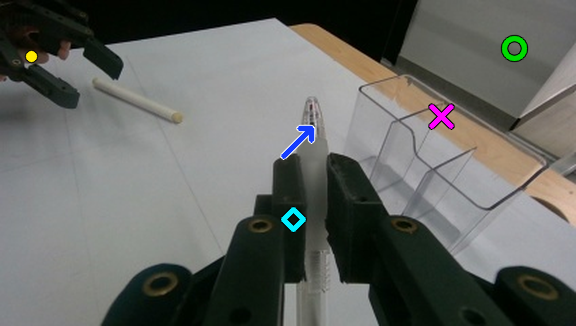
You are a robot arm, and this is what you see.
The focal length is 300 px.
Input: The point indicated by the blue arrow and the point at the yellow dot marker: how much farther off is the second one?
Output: around 0.205m
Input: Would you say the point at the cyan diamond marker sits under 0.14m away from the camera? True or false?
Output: true
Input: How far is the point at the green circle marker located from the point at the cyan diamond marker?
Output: around 1.689m
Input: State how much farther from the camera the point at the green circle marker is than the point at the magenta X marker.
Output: around 1.066m
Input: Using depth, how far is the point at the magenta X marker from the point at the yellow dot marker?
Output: around 0.401m
